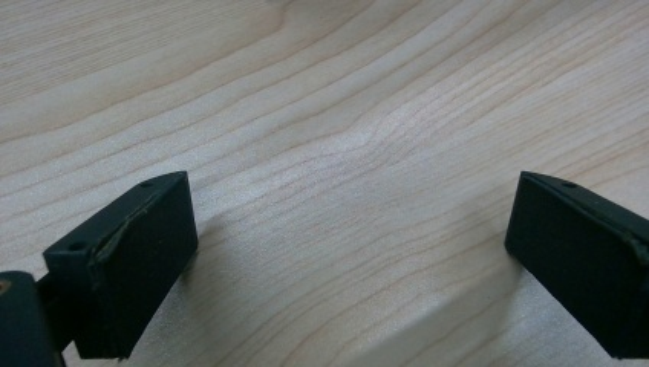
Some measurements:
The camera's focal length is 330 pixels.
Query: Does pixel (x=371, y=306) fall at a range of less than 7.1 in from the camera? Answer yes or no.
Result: Yes
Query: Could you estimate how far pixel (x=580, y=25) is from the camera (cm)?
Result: Approx. 18.2 cm
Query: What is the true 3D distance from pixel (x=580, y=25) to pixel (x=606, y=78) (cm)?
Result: Approx. 3.9 cm
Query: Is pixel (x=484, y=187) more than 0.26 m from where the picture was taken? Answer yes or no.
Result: No
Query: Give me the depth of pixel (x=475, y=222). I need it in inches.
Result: Approx. 5.2 in
